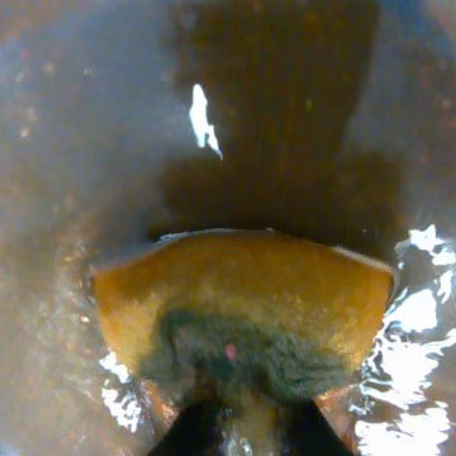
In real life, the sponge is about 5.7 cm long.
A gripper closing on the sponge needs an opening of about 3.1 cm.
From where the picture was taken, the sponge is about 7.5 cm away.
